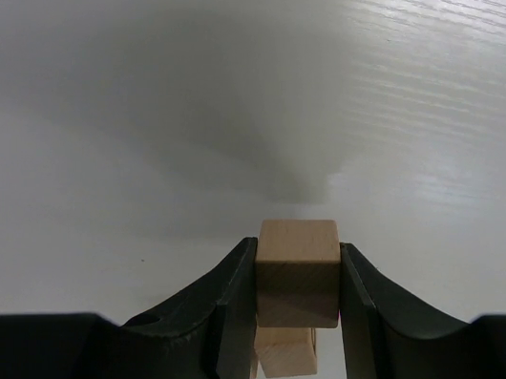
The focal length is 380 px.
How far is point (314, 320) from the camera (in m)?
0.130
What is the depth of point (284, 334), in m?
0.178
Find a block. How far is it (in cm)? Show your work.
Position in the image: (299, 251)
Endpoints: (297, 326), (298, 219)
Size in pixels = sqrt((298 - 297)^2 + (326 - 219)^2) = 107 px
Actual size ≈ 3.8 cm
Distance from the camera = focal length * actual size / size in pixels = 380 * 3.8 / 107 = 13.5 cm
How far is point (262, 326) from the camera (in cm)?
13.3
